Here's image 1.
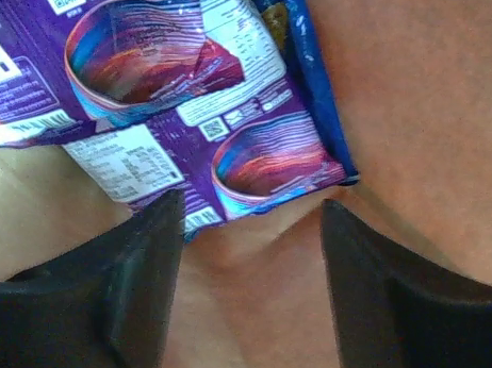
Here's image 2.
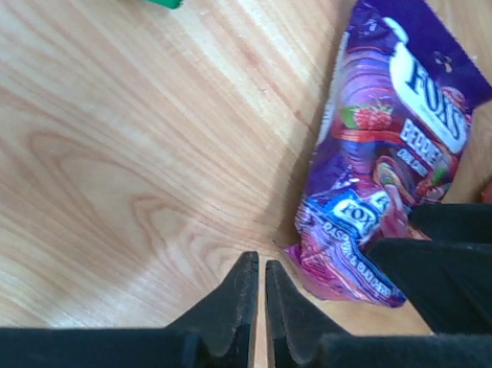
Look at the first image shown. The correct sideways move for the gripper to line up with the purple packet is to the left.
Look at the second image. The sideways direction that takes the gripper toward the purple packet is right.
